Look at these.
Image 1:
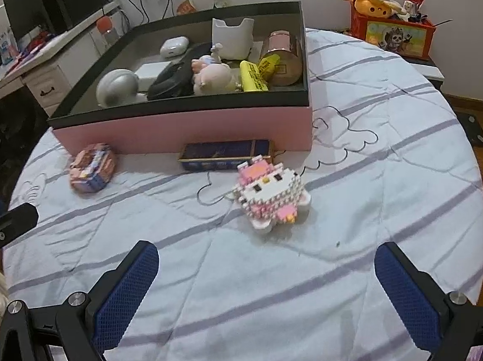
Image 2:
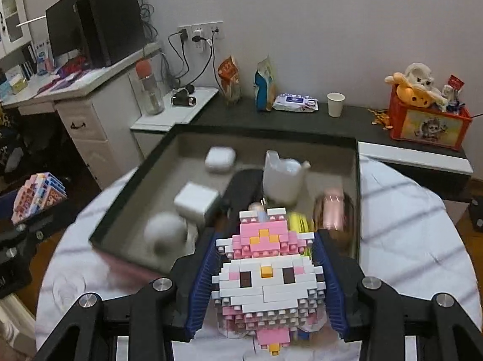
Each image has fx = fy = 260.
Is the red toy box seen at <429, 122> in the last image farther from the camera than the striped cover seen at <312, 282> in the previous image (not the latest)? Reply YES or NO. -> YES
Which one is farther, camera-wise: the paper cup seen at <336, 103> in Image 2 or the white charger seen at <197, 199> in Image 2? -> the paper cup
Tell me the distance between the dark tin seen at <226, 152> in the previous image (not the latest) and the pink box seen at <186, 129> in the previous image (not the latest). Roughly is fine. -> around 4cm
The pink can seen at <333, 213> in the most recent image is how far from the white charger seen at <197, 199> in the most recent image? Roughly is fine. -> around 17cm
